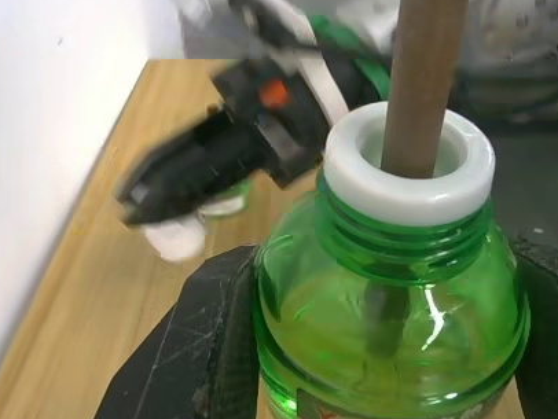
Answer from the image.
What is the direct line distance between the green liquid bottle at (391, 335) and the surface at (4, 235)? Approx. 0.287 metres
What is the direct line distance between the surface at (58, 239) and the surface at (194, 10)? Approx. 0.223 metres
What is the direct line distance between the surface at (297, 219) and the surface at (282, 374)? Approx. 0.023 metres
What is the direct line distance between the surface at (472, 275) and the surface at (385, 405)? Approx. 0.022 metres
The green liquid bottle at (391, 335) — depth? Approx. 0.071 metres
Is the surface at (297, 219) nearer than 0.2 metres to the camera or not? Return a boolean. True
